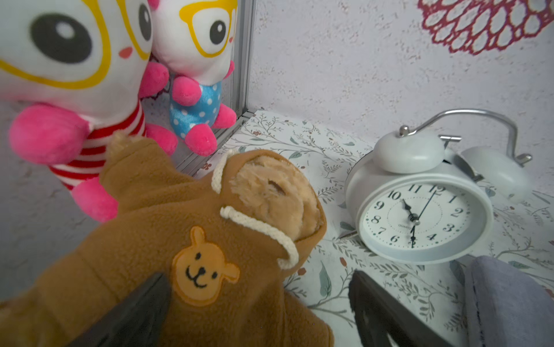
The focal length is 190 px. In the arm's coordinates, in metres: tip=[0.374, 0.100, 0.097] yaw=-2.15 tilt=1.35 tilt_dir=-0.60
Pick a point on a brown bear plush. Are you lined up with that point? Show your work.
Brown bear plush: pixel (186, 228)
Spot straight below the gripper: (261, 292)
Gap right in the image: about -0.045 m
Gap up in the image: about 0.025 m
Image right, in the arm's axes = (cos(yaw), sin(yaw)) = (cos(-2.15), sin(-2.15)) = (-0.547, -0.837)
Image up, in the arm's axes = (-sin(yaw), cos(yaw)) = (0.837, -0.547)
Move = gap right * image right + gap up * image up = -0.045 * (-0.547, -0.837) + 0.025 * (0.837, -0.547) = (0.046, 0.024) m
Target = tip + move = (0.374, 0.100) + (0.046, 0.024) = (0.420, 0.124) m
Distance to move = sqrt(0.046^2 + 0.024^2) = 0.052 m
Lined up (within 0.02 m)? 0.052 >= 0.02, so no
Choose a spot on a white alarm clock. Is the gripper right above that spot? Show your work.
White alarm clock: pixel (419, 216)
Spot straight below the gripper: (261, 292)
Gap right in the image: about 0.142 m
Gap up in the image: about 0.068 m
Image right, in the arm's axes = (cos(yaw), sin(yaw)) = (cos(-2.15), sin(-2.15)) = (-0.547, -0.837)
Image up, in the arm's axes = (-sin(yaw), cos(yaw)) = (0.837, -0.547)
Move = gap right * image right + gap up * image up = 0.142 * (-0.547, -0.837) + 0.068 * (0.837, -0.547) = (-0.021, -0.156) m
Target = tip + move = (0.374, 0.100) + (-0.021, -0.156) = (0.353, -0.056) m
Distance to move = sqrt((-0.021)^2 + (-0.156)^2) = 0.157 m
Lined up (within 0.02 m)? 0.157 >= 0.02, so no
